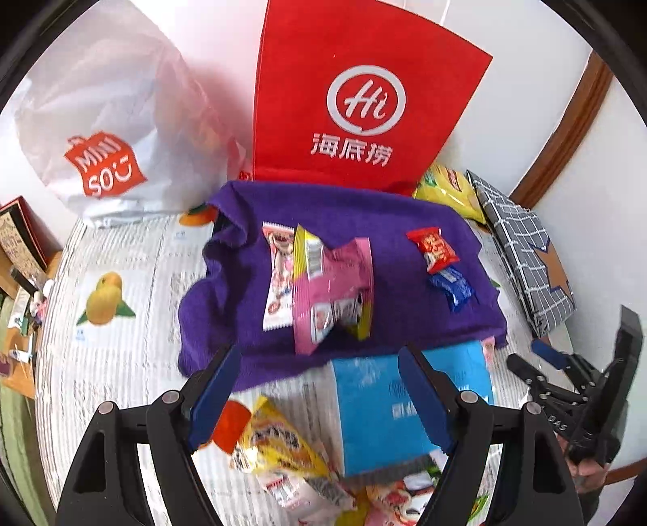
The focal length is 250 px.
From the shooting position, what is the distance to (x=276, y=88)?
18.4cm

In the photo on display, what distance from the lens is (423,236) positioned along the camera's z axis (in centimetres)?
31.0

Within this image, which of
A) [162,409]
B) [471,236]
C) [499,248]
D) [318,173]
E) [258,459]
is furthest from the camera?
[499,248]

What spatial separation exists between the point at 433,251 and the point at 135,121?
35.8 cm

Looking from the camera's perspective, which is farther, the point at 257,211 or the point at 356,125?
the point at 257,211

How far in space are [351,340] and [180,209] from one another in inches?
9.85

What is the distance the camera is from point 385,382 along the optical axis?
16.2 centimetres

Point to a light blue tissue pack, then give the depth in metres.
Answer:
(404, 405), 0.155 metres

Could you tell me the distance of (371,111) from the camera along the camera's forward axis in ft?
0.702

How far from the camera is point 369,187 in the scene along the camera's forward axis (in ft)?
1.013

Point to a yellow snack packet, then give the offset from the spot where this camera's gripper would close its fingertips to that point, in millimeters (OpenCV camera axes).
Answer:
[275, 445], offset (-26, 63, -8)

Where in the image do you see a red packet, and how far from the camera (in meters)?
(437,249), 0.294 meters

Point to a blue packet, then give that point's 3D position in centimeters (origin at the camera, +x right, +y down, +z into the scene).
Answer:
(453, 287), at (16.2, 0.8, 27.0)

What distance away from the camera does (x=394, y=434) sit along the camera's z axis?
5.70 inches

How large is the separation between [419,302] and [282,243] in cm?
16.7

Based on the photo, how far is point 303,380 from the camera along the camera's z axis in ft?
0.686

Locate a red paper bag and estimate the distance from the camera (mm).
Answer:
[356, 101], 203 mm

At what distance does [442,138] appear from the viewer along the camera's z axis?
0.784ft

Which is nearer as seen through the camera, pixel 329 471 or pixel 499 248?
pixel 329 471

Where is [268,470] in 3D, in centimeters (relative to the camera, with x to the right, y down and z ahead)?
(-3.2, 11.8, 12.1)

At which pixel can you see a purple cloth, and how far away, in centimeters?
(251, 283), 24.3 centimeters

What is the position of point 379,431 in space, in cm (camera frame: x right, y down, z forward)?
(4.1, 10.3, 14.4)

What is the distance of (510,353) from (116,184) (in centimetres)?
53.9
